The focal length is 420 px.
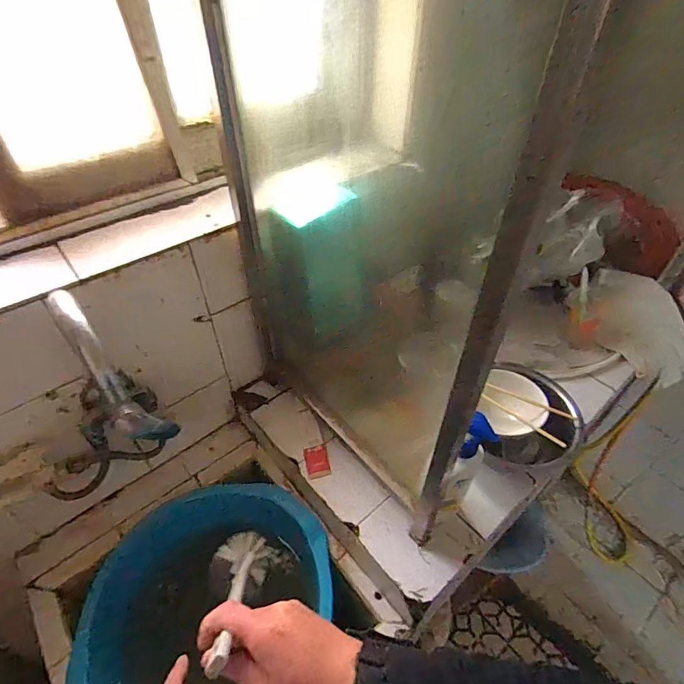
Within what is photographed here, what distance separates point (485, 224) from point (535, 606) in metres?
1.24

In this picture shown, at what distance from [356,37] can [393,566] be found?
36.01 inches

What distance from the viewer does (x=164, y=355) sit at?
715 mm

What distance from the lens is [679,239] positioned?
95.0 centimetres

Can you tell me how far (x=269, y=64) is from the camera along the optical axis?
0.85 meters

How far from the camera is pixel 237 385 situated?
90.1 centimetres

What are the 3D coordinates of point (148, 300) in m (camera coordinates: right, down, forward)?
(-0.294, -0.064, 0.643)

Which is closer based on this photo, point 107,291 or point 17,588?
point 107,291

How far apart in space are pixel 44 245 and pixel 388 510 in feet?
2.17

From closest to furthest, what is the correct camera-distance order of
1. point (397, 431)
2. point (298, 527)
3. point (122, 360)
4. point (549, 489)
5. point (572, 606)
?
point (122, 360) < point (298, 527) < point (397, 431) < point (572, 606) < point (549, 489)

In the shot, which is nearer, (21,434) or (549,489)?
(21,434)

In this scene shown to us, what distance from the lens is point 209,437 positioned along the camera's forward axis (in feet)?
2.99

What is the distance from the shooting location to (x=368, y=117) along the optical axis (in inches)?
32.72

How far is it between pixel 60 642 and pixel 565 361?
1090mm

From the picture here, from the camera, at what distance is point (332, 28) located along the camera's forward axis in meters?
0.78

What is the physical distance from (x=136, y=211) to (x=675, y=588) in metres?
2.07

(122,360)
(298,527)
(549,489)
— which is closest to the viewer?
(122,360)

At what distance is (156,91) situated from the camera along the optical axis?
1.924 ft

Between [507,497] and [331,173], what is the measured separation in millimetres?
667

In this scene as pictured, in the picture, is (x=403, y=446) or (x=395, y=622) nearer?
(x=395, y=622)

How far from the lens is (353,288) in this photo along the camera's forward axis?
780 mm

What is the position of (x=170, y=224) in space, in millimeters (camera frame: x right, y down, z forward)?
(-262, -180, 646)

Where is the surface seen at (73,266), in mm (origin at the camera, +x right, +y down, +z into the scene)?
(-362, -102, 572)
